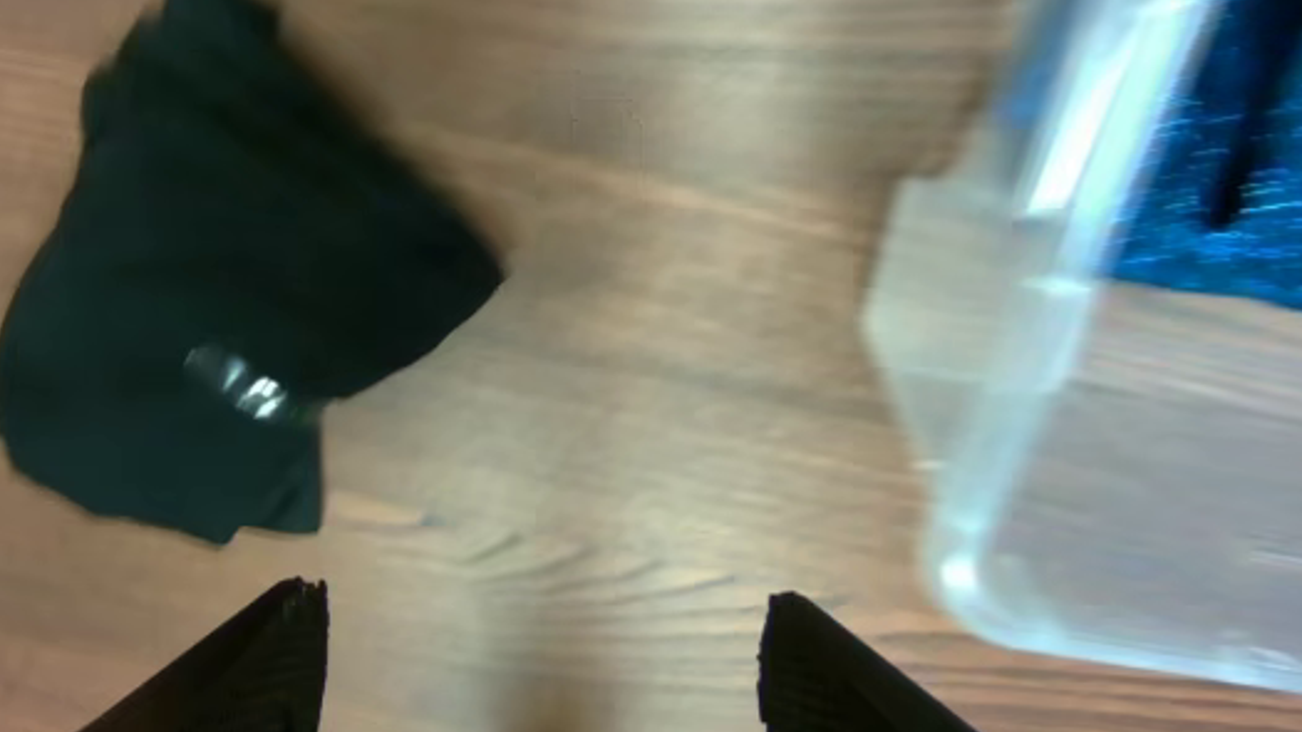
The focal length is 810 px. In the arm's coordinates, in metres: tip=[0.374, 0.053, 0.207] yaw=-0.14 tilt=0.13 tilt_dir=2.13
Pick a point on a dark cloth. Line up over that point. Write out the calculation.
Dark cloth: at (256, 246)
Where the gripper would land: (589, 230)
Gap right in the image: about -0.119 m
Gap up in the image: about -0.006 m
Image right, in the arm's axes = (cos(yaw), sin(yaw)) = (cos(-0.14), sin(-0.14)) = (0.990, -0.140)
Image up, in the arm's axes = (-sin(yaw), cos(yaw)) = (0.140, 0.990)
Move = gap right * image right + gap up * image up = -0.119 * (0.990, -0.140) + (-0.006) * (0.140, 0.990) = (-0.119, 0.011) m
New position = tip + move = (0.374, 0.053) + (-0.119, 0.011) = (0.255, 0.064) m
Length of the move = sqrt((-0.119)^2 + 0.011^2) = 0.120 m
Lined up before the move (within 0.02 m)? 0.120 >= 0.02, so no
